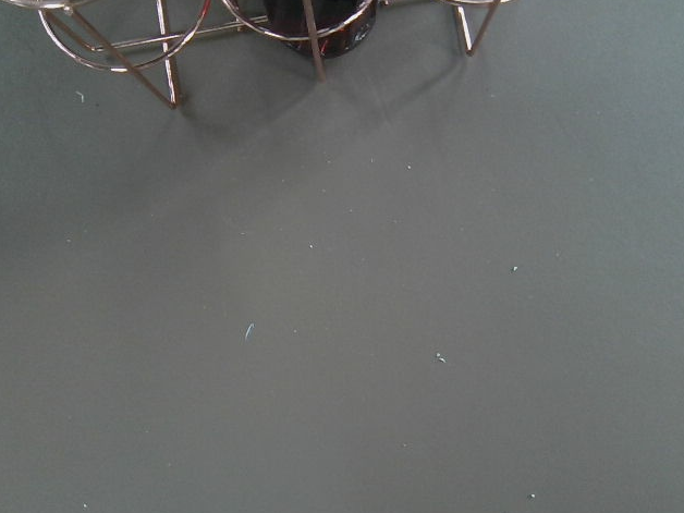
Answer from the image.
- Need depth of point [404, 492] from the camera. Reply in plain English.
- I'd say 0.291 m.
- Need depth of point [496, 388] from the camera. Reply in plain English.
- I'd say 0.292 m.
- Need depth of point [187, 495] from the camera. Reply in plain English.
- I'd say 0.295 m.
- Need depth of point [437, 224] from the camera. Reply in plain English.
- I'd say 0.299 m.
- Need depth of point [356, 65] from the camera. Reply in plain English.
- I'd say 0.306 m.
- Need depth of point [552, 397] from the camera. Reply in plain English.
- I'd say 0.291 m.
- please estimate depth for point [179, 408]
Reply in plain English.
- 0.298 m or so.
